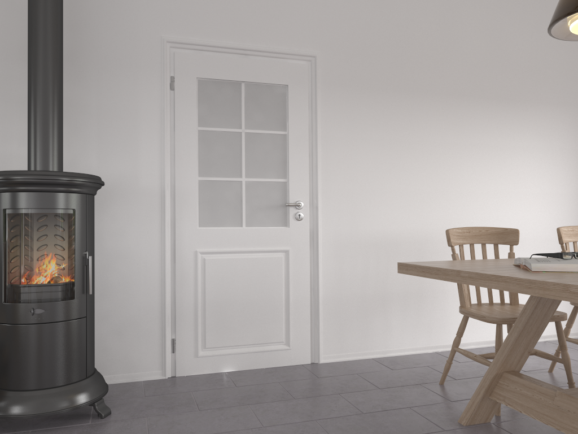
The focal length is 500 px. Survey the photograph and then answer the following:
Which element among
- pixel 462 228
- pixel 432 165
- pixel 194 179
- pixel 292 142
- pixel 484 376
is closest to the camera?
pixel 484 376

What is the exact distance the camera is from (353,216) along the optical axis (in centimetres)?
344

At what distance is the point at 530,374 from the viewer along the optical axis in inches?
120

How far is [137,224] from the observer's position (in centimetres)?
301

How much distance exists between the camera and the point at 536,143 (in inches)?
155

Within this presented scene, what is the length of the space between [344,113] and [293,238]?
0.93 metres

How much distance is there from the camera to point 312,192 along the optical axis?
3.37 metres

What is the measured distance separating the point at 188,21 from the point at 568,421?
2.88 metres

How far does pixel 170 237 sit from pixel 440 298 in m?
1.97

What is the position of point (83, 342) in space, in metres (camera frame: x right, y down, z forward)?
(-1.00, 0.61, 2.44)

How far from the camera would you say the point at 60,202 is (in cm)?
235

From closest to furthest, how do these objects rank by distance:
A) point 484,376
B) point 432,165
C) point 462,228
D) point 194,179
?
point 484,376
point 462,228
point 194,179
point 432,165

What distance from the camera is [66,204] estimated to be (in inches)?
93.4

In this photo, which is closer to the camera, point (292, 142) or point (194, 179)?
point (194, 179)

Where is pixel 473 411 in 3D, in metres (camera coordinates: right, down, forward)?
(0.84, 0.88, 2.26)

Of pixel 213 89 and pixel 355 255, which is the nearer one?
pixel 213 89

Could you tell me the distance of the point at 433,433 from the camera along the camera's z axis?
86.4 inches

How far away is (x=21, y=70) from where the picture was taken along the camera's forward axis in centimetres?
283

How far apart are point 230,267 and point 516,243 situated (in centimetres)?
172

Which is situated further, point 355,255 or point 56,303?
point 355,255

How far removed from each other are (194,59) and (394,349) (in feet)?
7.76

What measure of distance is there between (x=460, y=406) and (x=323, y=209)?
4.80 ft

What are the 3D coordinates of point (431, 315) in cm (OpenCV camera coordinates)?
(103, 71, 362)
